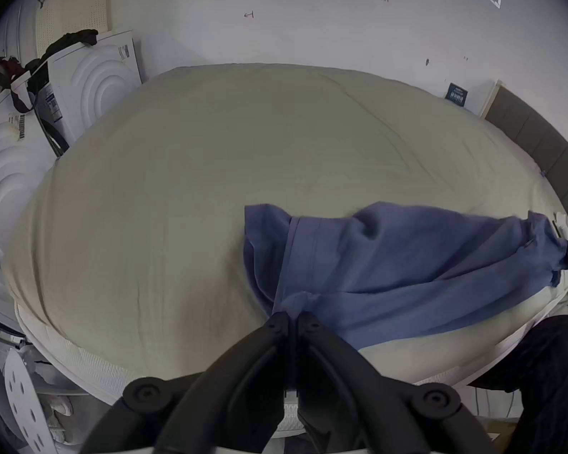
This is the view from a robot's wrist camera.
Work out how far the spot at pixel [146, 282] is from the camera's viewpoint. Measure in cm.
16.6 cm

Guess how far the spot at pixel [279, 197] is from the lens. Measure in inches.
9.2 in

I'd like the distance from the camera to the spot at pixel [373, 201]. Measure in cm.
23.6 cm

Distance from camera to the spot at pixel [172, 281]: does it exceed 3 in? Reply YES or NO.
YES

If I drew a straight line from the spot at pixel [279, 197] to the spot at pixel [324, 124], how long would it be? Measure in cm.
21.1 cm

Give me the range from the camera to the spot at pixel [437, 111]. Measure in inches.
21.1 in

